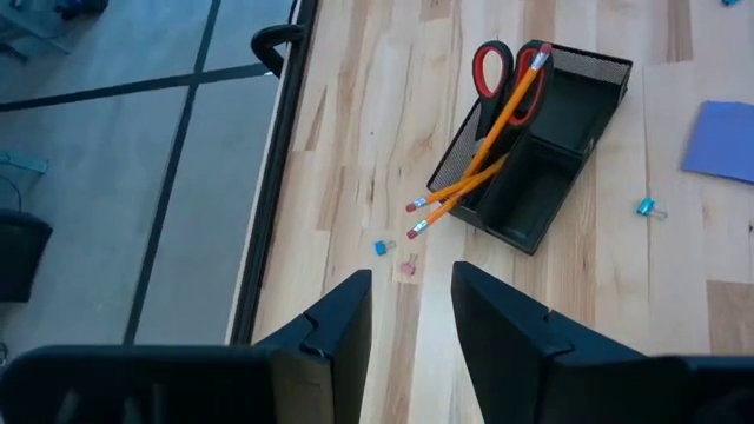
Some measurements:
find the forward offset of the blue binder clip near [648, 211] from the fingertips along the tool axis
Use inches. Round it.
approximately 10 in
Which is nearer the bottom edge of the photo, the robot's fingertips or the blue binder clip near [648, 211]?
the robot's fingertips
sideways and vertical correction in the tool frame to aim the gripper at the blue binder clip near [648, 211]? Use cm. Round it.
25 cm to the right / 7 cm down
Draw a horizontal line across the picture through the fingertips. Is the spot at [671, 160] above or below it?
above
